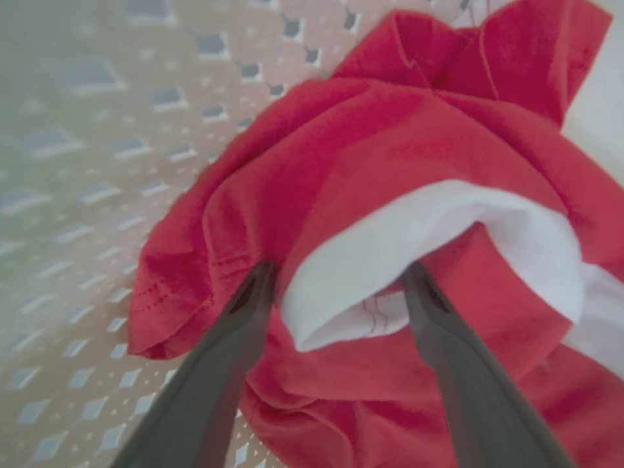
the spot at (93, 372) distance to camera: 14 cm
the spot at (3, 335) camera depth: 10 cm
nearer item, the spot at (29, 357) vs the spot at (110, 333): the spot at (29, 357)
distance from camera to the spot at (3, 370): 11 cm
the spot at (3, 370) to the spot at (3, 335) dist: 2 cm
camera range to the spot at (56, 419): 12 cm
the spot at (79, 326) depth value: 13 cm
